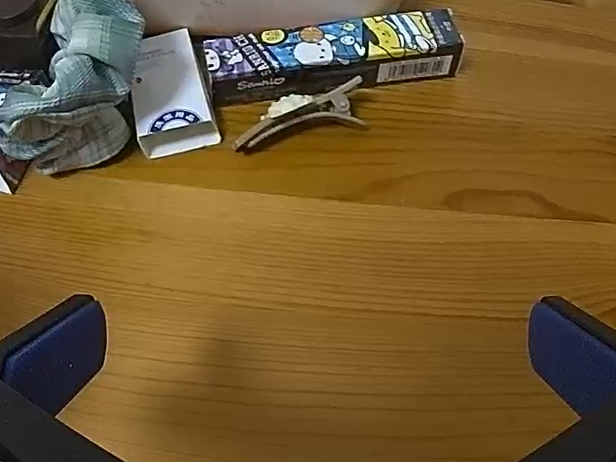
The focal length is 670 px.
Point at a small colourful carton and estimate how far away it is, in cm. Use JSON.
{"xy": [407, 44], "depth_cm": 27.9}
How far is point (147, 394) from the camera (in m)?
0.201
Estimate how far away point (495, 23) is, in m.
0.328
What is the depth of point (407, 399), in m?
0.203
